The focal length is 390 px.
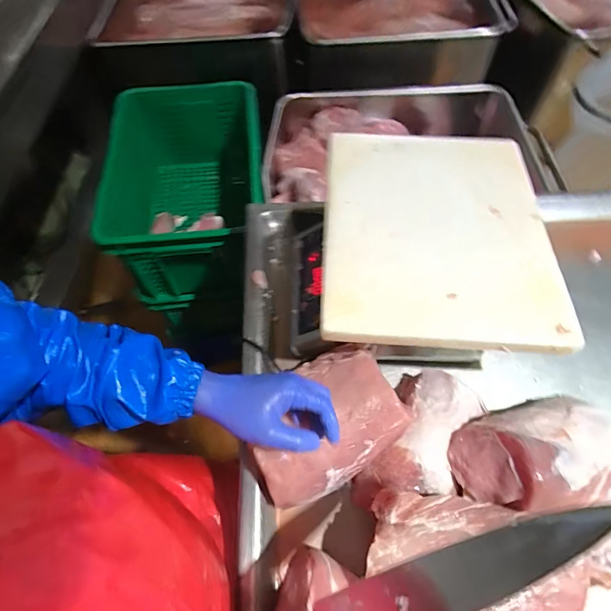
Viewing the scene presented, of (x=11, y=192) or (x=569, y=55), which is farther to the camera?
(x=11, y=192)

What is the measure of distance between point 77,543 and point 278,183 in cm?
101.5

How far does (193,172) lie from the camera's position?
1221 mm

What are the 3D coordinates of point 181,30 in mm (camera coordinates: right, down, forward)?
(-420, -931, 1314)

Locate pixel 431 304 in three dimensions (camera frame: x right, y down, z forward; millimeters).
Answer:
(153, -1, 473)

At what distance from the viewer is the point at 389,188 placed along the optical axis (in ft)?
1.901

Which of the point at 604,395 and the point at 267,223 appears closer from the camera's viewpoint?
the point at 604,395

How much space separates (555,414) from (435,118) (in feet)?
3.392

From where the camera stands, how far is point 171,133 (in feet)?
3.700

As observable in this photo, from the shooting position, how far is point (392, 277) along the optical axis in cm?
50.1

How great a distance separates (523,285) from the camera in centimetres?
49.0

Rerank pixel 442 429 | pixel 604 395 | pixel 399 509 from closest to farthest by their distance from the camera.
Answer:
1. pixel 399 509
2. pixel 442 429
3. pixel 604 395

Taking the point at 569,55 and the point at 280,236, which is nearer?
the point at 280,236

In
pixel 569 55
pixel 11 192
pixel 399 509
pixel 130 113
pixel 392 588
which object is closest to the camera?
pixel 392 588

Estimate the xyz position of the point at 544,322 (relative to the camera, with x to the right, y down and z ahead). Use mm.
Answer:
(283, 20, 459)

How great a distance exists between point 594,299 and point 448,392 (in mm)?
324

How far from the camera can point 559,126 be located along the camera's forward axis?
4.763 feet

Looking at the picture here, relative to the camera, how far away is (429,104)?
1166 millimetres

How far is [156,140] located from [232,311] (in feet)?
1.836

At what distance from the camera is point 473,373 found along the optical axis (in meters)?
0.578

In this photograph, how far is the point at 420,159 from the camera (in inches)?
24.46

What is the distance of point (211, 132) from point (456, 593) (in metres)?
1.178

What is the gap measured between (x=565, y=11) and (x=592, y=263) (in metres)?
1.252
